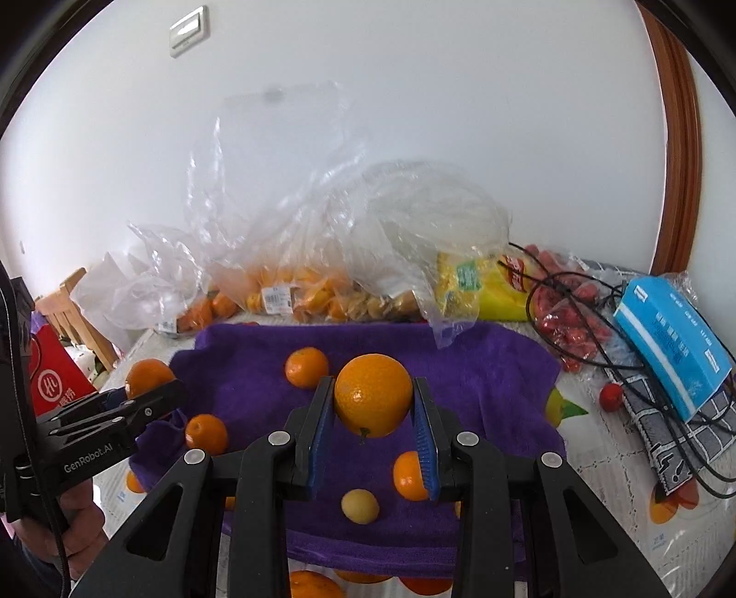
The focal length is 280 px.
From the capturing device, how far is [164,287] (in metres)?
0.289

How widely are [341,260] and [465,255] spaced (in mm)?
141

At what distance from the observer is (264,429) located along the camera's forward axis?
0.228 metres

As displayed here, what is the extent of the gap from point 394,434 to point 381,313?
14.4 centimetres

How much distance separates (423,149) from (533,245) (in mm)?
206

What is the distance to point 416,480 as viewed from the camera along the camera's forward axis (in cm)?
15.5

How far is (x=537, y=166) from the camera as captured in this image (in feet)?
1.017

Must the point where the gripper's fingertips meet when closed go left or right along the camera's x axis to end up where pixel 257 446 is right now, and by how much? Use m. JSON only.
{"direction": "left", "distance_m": 0.035}

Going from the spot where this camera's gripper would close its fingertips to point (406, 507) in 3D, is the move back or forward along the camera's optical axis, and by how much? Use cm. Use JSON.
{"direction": "forward", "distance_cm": 3.1}

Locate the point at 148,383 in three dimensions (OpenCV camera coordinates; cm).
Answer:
(-15.5, 4.9, 14.4)

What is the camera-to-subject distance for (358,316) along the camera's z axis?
1.085 feet

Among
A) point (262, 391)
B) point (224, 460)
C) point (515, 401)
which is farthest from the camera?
point (262, 391)

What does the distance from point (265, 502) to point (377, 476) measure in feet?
0.507

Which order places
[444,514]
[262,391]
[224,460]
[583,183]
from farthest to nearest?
1. [583,183]
2. [262,391]
3. [444,514]
4. [224,460]

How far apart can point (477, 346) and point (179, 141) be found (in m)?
0.556

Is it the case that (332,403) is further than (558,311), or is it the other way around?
(558,311)

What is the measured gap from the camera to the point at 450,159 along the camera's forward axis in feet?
1.090

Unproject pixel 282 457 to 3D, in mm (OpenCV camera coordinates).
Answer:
(-26, 42, 71)

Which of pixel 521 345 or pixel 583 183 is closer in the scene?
pixel 521 345

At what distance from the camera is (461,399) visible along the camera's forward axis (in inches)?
8.99

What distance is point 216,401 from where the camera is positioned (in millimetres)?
258

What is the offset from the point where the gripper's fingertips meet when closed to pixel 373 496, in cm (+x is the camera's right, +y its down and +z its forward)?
(-0.1, 9.4, 4.2)

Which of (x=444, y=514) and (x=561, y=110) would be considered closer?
(x=444, y=514)

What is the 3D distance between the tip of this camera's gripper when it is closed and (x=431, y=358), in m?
0.148

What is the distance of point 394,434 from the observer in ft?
0.697

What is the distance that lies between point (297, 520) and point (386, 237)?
0.817 ft

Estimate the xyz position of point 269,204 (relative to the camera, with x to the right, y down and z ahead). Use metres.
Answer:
(-0.099, -0.104, 0.243)
